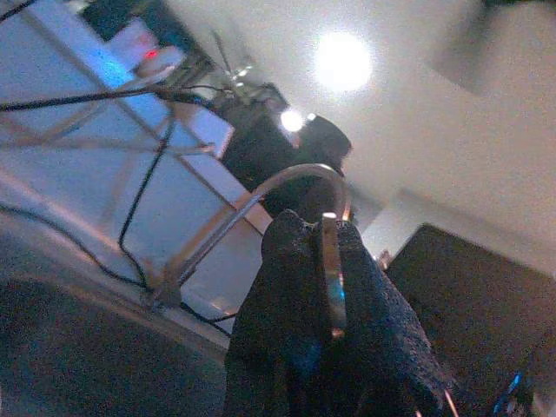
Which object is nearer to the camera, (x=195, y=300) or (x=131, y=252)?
(x=131, y=252)

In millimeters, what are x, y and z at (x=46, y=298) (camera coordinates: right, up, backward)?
(-261, -101, -394)

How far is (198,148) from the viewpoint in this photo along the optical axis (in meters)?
0.495

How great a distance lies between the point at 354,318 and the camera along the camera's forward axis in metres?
0.063

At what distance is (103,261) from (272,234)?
0.490m

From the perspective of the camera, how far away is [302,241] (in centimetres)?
7.9

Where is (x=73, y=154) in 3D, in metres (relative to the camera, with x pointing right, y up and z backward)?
(-0.256, 0.068, -0.436)

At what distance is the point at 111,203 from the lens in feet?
1.589

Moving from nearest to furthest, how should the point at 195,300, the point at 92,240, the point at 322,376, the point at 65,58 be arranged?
the point at 322,376, the point at 65,58, the point at 92,240, the point at 195,300

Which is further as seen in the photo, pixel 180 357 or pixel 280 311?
pixel 180 357

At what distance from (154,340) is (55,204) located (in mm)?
228

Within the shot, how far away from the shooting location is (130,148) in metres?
0.465

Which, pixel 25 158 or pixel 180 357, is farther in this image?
pixel 180 357

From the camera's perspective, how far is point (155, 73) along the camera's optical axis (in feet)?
1.520

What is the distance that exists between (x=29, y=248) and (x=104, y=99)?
0.198 metres

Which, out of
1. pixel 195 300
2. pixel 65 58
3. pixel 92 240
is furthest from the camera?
pixel 195 300

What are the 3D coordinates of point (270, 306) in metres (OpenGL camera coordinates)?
(-0.002, -0.018, -0.066)

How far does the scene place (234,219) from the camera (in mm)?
524

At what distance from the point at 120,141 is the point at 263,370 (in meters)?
0.458

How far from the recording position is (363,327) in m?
0.062

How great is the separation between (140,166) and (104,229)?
4.11 inches

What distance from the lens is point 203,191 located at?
1.811ft

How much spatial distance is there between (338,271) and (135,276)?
0.525 metres
